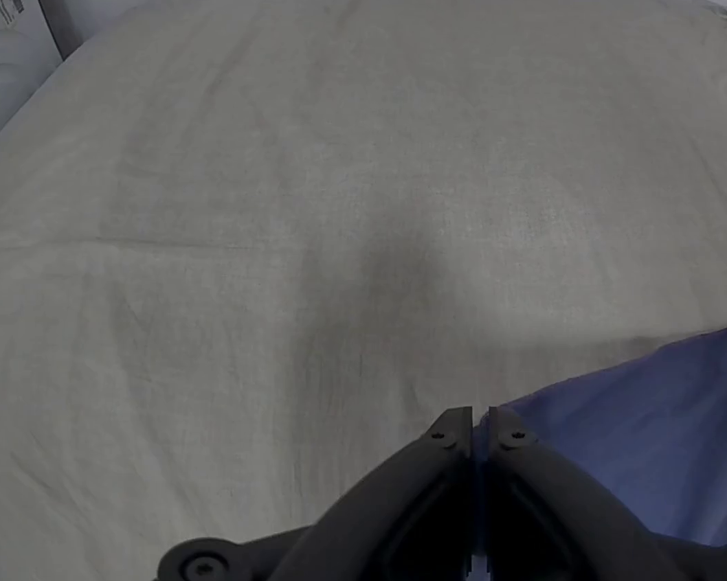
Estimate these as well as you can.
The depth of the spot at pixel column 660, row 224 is 23.0 centimetres.
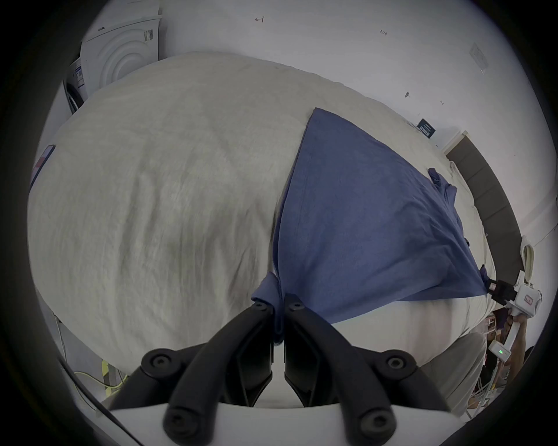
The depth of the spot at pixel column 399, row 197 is 25.9 centimetres.
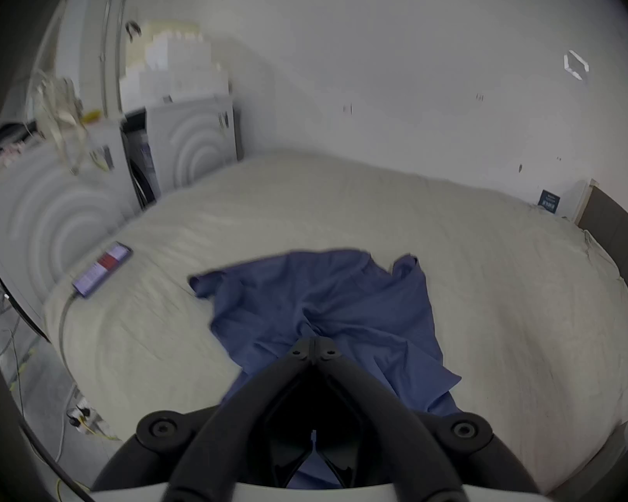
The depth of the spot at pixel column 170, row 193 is 62.5 centimetres.
